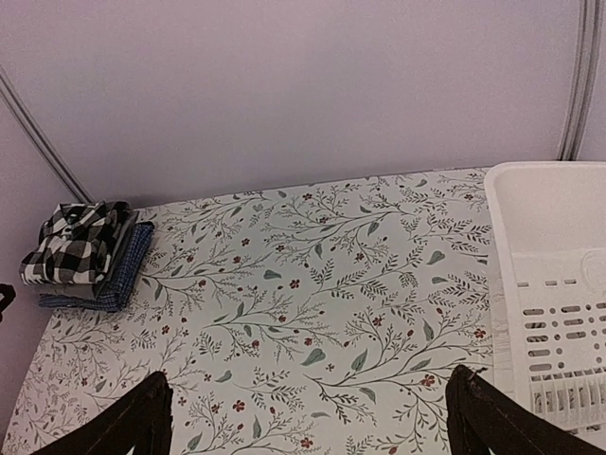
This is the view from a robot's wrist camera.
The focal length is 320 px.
(1) Estimate the distance from the camera to the point at (287, 193).
Solution: Close to 64.2 cm.
(2) Distance, the point at (511, 213) to the point at (287, 193)?
Solution: 42.4 cm
(3) Am I right that the point at (357, 128) is closer to the camera than the point at (523, 170), or not?
Solution: no
(4) Distance of the point at (523, 170) relative to the point at (357, 128)?
Solution: About 31.9 cm, straight-line.
(5) what is distance of the point at (313, 225) to the camera
Solution: Depth: 56.3 cm.
(6) I want to know how far the point at (400, 188) is from the camera.
Solution: Roughly 56.8 cm from the viewpoint.
